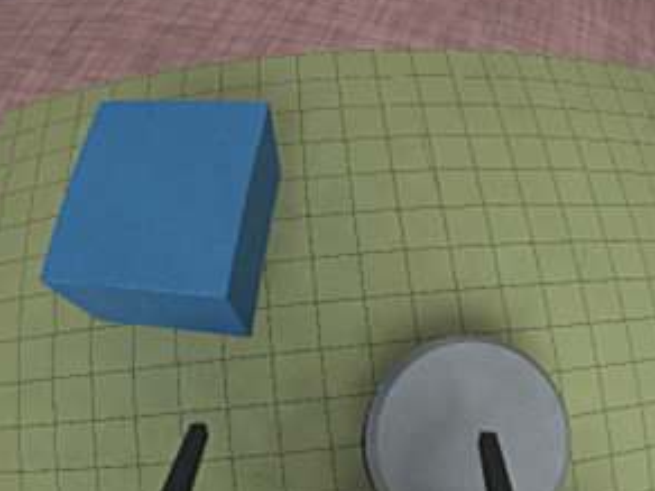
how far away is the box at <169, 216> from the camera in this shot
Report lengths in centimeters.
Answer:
19.0 centimeters, roughly.
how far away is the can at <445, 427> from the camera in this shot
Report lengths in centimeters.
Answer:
18.2 centimeters, roughly.
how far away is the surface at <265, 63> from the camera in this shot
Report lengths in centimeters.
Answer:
29.9 centimeters, roughly.
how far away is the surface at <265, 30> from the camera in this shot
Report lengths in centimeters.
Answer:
31.3 centimeters, roughly.
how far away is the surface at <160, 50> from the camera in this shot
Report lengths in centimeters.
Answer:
30.9 centimeters, roughly.
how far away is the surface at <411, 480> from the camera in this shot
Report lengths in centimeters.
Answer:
17.4 centimeters, roughly.
